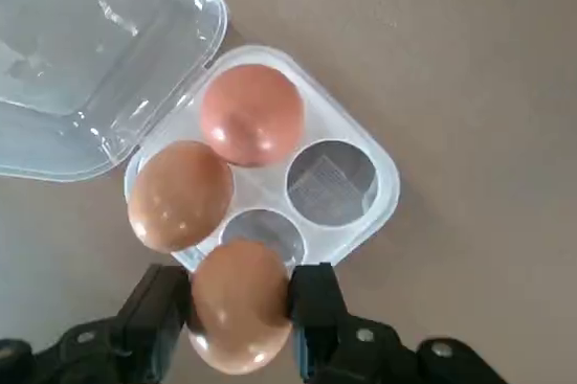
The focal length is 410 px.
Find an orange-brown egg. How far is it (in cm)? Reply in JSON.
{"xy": [238, 300], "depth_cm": 12.5}
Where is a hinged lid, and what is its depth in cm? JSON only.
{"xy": [44, 53], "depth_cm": 16.0}
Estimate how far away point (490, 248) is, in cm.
21.4
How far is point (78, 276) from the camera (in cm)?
24.2
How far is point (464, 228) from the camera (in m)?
0.21
